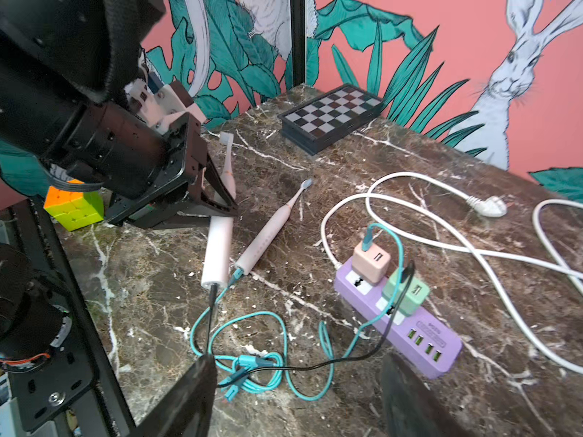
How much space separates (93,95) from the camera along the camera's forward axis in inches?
4.86

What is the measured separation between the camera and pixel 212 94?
62.7cm

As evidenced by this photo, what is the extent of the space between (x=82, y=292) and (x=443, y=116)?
0.737 metres

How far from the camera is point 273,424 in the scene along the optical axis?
0.257 metres

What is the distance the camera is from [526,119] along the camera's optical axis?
0.443 m

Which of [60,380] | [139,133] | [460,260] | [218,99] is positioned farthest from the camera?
[218,99]

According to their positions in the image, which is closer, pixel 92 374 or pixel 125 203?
pixel 125 203

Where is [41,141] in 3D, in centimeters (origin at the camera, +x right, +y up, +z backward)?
(-13.8, 3.9, -13.9)

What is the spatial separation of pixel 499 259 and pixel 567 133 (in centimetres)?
25.5

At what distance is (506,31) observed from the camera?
40.9 cm

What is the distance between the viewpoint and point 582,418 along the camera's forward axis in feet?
0.813

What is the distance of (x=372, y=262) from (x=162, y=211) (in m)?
0.225

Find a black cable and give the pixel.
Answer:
[328,362]

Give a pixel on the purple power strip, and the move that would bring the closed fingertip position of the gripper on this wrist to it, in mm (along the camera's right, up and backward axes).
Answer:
(422, 340), offset (148, -77, -180)

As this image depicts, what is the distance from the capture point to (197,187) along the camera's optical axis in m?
0.203

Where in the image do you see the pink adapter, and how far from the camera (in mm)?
(369,263), 289 mm

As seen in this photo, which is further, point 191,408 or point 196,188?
point 196,188

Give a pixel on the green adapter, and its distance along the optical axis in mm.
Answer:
[405,292], 264 mm

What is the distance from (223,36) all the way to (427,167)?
0.530 metres

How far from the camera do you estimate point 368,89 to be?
2.092 feet

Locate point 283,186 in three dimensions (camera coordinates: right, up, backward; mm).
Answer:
(-15, 56, -482)
